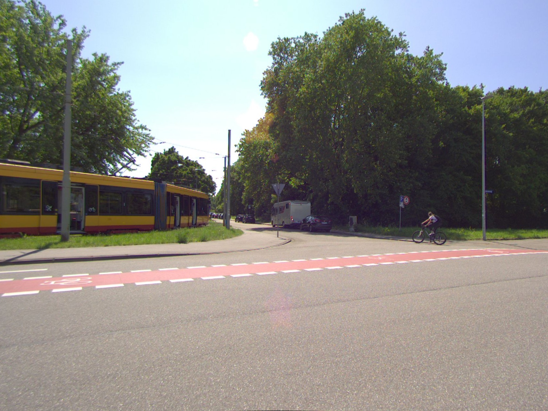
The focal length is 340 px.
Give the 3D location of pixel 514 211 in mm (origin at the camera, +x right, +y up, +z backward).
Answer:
(30559, -689, -42183)

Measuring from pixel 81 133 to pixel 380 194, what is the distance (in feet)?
102

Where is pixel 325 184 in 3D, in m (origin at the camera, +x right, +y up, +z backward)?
(5.44, 2.09, -35.15)

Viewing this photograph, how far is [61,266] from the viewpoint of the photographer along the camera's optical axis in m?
8.77

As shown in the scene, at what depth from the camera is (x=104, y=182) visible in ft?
61.0

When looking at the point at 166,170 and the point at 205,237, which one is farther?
the point at 166,170

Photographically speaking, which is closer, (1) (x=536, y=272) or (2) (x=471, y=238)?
(1) (x=536, y=272)

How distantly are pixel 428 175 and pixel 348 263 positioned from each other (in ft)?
95.2

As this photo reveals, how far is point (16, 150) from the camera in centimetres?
3254

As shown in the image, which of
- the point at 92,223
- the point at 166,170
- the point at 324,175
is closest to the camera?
the point at 92,223

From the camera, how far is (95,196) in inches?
708

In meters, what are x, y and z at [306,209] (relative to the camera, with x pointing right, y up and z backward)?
(3.27, -0.43, -34.26)

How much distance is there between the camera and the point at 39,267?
8.53 metres

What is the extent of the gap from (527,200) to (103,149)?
42.8 m

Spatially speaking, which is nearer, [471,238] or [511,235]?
[471,238]

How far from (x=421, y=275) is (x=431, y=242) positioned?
36.4 feet

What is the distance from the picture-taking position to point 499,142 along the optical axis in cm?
3375

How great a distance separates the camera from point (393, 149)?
1228 inches

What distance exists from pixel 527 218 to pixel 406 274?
43876mm

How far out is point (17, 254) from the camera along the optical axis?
10.4 metres

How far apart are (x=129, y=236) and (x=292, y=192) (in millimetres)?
36761

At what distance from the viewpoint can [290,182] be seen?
4772 cm

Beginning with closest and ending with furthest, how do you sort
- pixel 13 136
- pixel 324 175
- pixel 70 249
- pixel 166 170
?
1. pixel 70 249
2. pixel 13 136
3. pixel 324 175
4. pixel 166 170
